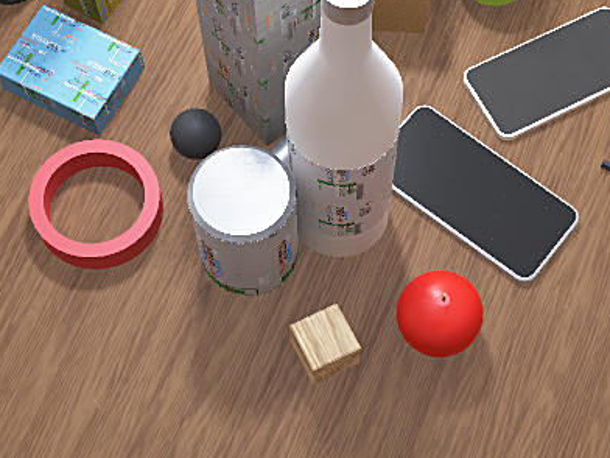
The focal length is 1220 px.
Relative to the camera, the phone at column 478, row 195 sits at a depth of 94.9 cm.
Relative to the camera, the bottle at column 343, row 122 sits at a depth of 75.6 cm.
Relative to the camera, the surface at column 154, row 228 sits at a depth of 93.8 cm.
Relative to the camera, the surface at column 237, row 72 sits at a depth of 91.9 cm.
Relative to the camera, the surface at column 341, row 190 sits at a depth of 83.0 cm.
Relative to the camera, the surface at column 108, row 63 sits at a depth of 97.7 cm.
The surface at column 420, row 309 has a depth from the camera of 86.2 cm.
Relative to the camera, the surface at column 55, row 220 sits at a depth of 95.4 cm.
